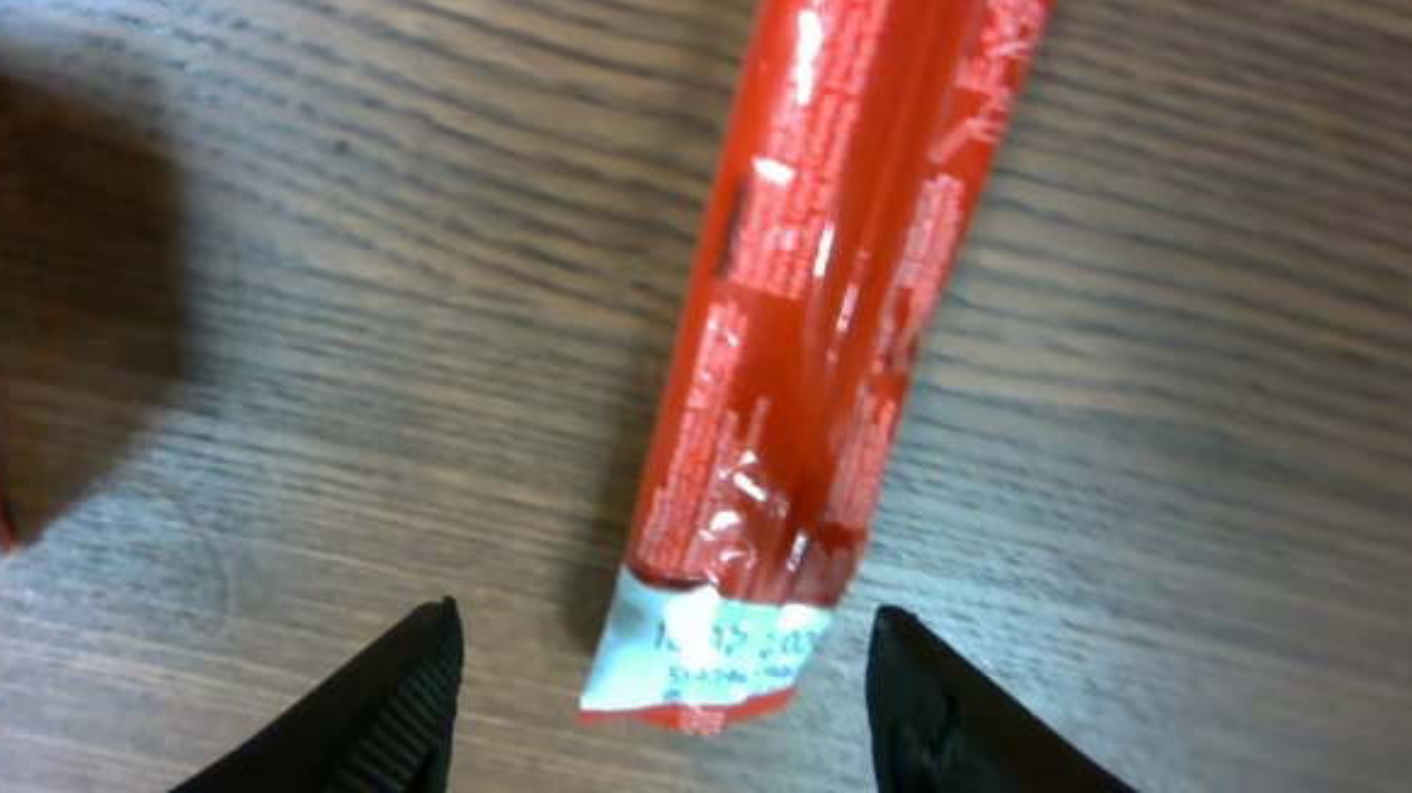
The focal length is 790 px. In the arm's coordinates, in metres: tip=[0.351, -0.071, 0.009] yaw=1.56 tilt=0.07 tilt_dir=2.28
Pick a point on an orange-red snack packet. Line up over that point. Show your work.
Orange-red snack packet: at (908, 1)
Going straight down, the gripper lands at: (659, 626)
Offset right in the image ≈ 0.023 m
Offset up in the image ≈ 0.071 m
Image right, in the arm's axes = (cos(yaw), sin(yaw)) = (cos(1.56), sin(1.56)) = (0.011, 1.000)
Image up, in the arm's axes = (-sin(yaw), cos(yaw)) = (-1.000, 0.011)
Move = offset right × image right + offset up × image up = 0.023 × (0.011, 1.000) + 0.071 × (-1.000, 0.011) = (-0.071, 0.024) m
New position = tip + move = (0.351, -0.071) + (-0.071, 0.024) = (0.280, -0.047) m
Distance to move = √((-0.071)² + 0.024²) = 0.075 m
Lined up to begin with (within 0.02 m)? 0.075 ≥ 0.02, so no
